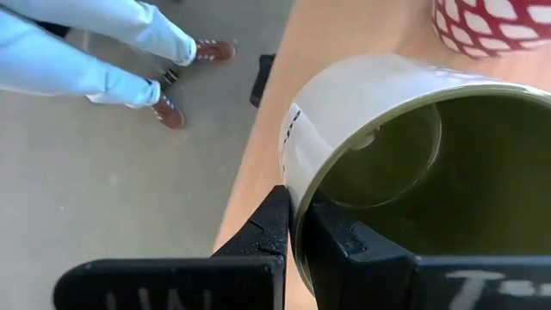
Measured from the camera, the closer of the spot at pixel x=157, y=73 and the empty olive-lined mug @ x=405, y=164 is the empty olive-lined mug @ x=405, y=164.
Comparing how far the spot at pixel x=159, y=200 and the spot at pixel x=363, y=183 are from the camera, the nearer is the spot at pixel x=363, y=183.
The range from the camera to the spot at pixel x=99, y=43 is 1.127 meters.
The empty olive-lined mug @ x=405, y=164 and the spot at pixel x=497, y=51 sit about 0.078 meters from each other.
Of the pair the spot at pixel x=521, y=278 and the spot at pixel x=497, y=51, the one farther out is the spot at pixel x=497, y=51.
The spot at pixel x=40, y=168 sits 1.126 meters from the camera.
